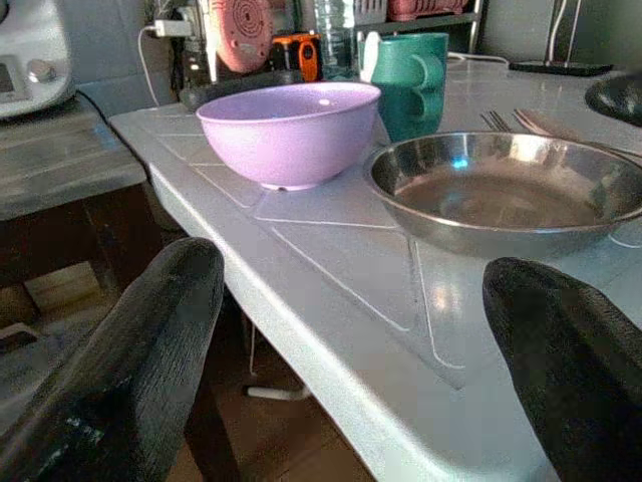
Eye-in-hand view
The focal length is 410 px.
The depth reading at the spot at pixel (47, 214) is 38 cm.
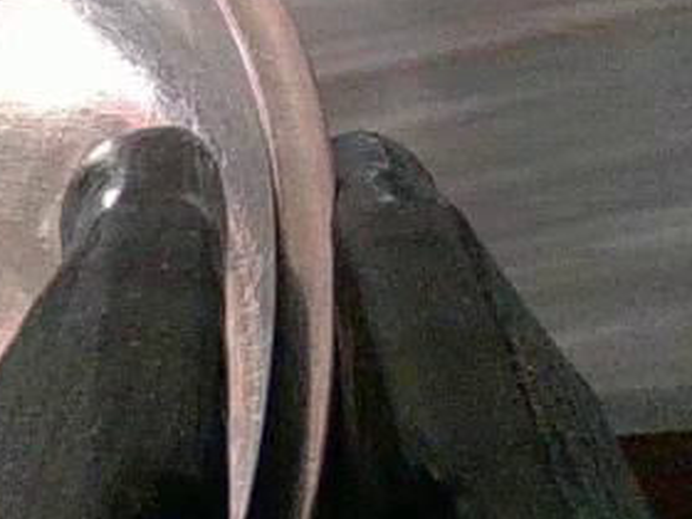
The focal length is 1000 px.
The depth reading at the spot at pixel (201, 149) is 9 cm.
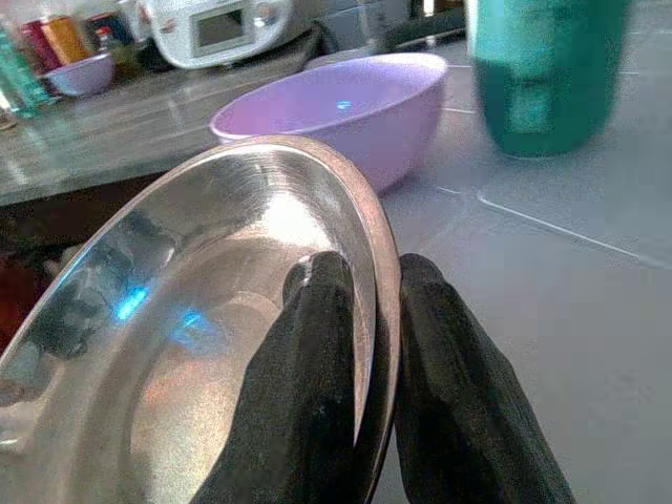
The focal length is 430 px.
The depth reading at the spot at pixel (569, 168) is 21 cm.
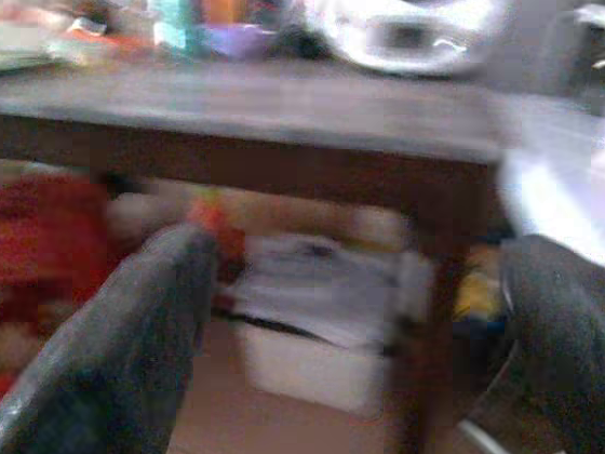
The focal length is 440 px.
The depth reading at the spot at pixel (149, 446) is 7 cm.
